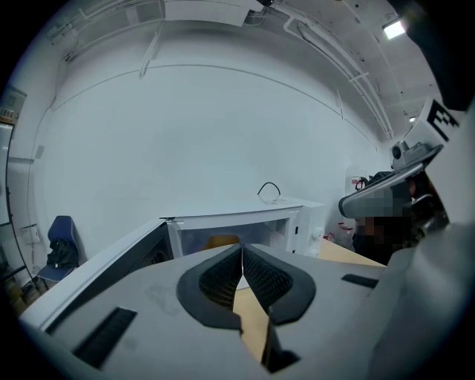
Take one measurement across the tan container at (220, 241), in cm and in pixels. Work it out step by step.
Real span ≈ 12.1 cm
Opposite edges: (206, 243), (238, 236)
Apparent span = √((238 − 206)² + (243 − 236)²) = 33 px
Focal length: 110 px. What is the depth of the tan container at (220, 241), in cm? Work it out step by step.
Depth = focal length × real span / apparent span = 110 × 12.1 / 33 = 40.3 cm
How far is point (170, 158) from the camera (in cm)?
64.5
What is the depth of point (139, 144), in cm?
57.0
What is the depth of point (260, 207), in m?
0.266
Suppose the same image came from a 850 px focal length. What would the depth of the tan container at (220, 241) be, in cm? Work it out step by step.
Depth = focal length × real span / apparent span = 850 × 12.1 / 33 = 311.7 cm
